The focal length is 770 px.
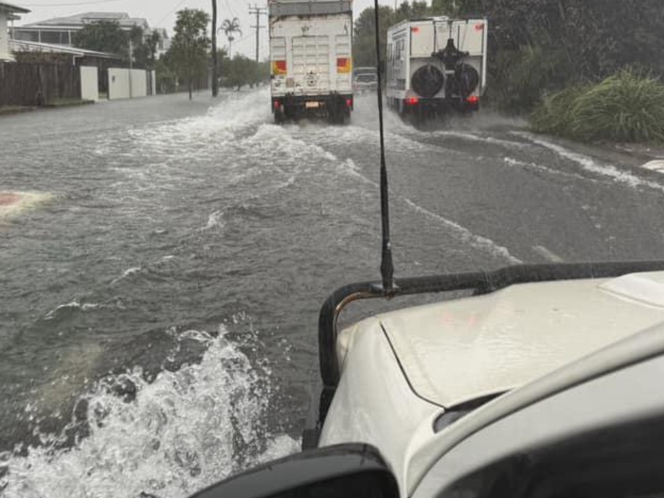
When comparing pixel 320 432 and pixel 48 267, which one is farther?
pixel 48 267

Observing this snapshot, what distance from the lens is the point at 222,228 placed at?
8764mm

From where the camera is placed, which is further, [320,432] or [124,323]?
[124,323]

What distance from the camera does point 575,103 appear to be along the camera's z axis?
18028mm

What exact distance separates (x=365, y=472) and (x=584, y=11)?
22596 mm

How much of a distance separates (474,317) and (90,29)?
82.2 metres

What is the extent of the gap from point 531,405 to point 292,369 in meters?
3.78

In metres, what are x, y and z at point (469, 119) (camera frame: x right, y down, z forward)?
(4.20, -3.94, 23.23)

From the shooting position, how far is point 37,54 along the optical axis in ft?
169

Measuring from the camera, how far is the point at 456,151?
15.7 m

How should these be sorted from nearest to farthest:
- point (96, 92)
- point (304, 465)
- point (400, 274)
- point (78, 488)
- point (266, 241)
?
1. point (304, 465)
2. point (78, 488)
3. point (400, 274)
4. point (266, 241)
5. point (96, 92)

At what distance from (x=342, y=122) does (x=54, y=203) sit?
13.8 m

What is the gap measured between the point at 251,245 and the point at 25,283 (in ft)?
7.41

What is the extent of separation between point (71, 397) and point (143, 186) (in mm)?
7699

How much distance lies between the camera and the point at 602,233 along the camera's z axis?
8.10m

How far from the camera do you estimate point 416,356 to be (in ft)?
6.54

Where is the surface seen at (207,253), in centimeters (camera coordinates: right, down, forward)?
(-122, 4, 760)

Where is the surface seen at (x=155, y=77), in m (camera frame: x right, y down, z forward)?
(-15.47, -15.13, 68.32)

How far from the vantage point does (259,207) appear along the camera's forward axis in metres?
10.00

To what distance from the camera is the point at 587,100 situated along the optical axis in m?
17.4

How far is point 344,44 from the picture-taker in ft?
73.7

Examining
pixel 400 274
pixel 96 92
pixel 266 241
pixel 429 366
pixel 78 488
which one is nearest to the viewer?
pixel 429 366

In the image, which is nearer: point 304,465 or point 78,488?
point 304,465
